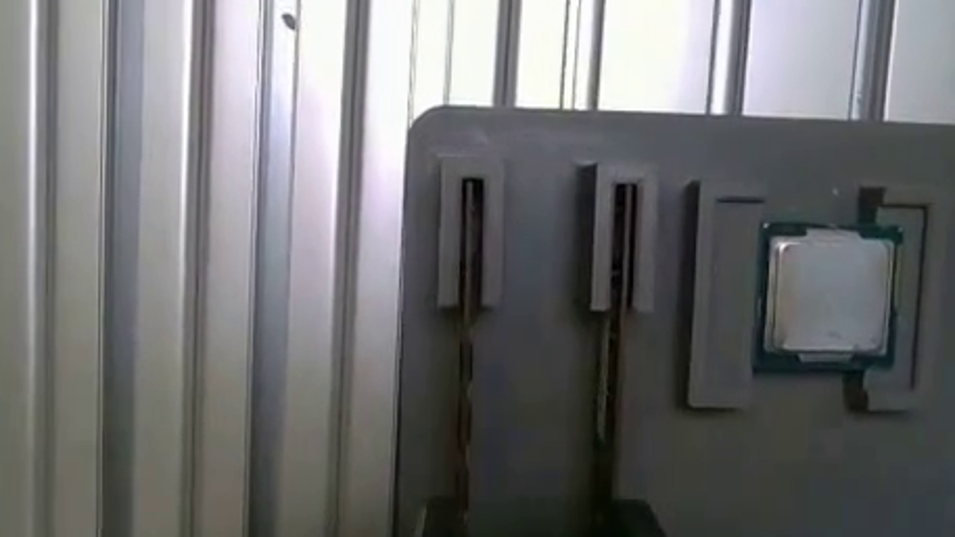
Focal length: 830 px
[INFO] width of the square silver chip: 3.3 cm
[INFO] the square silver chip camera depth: 20.6 cm
